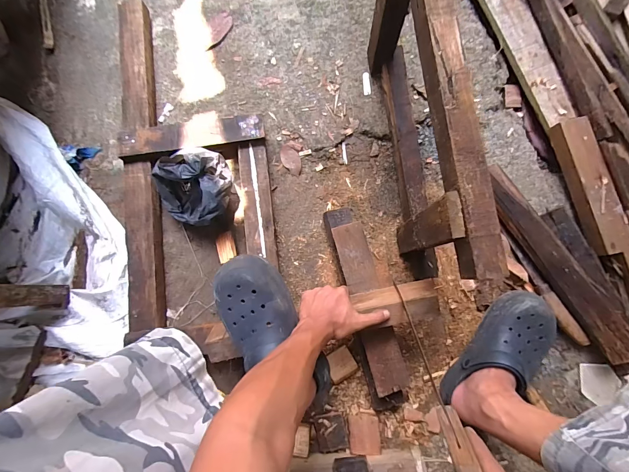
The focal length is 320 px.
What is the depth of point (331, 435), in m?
0.646
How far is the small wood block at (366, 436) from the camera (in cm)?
64.6
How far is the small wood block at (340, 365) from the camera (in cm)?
67.3
